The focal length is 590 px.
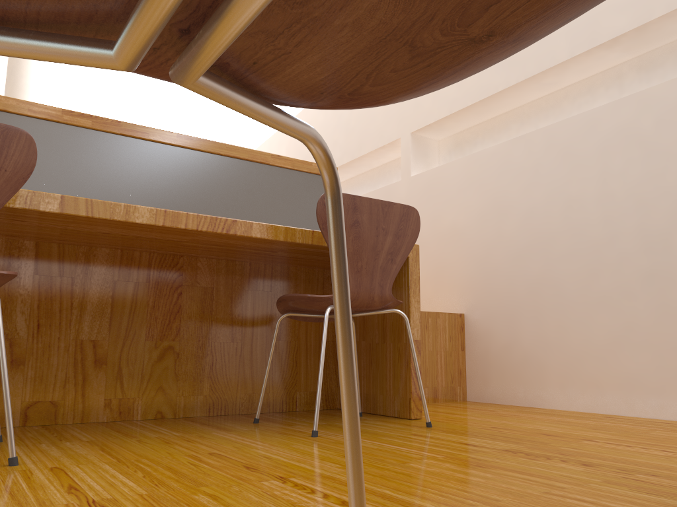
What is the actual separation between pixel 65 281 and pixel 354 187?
257 centimetres

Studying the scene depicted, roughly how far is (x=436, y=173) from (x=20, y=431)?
2.25 metres

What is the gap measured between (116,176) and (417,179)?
1728 millimetres

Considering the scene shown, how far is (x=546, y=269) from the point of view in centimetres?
249

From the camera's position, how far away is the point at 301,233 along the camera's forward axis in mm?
1833

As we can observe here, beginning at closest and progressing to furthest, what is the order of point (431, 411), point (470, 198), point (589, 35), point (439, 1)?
point (439, 1), point (431, 411), point (589, 35), point (470, 198)

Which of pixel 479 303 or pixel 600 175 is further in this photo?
pixel 479 303

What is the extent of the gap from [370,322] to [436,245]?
1.00 m

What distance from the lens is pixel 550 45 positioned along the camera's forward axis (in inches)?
102

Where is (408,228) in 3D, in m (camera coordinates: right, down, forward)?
(0.22, -0.08, 1.86)

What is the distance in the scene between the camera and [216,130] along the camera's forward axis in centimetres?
633

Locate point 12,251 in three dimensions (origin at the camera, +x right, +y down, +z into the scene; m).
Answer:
(-0.99, -0.01, 1.78)

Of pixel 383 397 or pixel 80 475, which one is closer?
pixel 80 475

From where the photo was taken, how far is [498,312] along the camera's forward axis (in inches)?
106

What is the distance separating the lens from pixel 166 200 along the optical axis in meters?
2.12

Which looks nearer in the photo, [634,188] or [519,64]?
[634,188]

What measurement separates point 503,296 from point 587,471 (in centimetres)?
159

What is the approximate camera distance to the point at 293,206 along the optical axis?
7.92ft

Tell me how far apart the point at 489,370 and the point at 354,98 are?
2546mm

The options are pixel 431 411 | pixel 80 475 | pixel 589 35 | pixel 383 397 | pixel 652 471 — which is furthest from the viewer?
pixel 589 35

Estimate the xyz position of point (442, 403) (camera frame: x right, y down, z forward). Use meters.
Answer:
(0.47, 0.68, 2.67)

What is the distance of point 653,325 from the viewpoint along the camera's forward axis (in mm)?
2092

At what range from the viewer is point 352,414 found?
0.40m
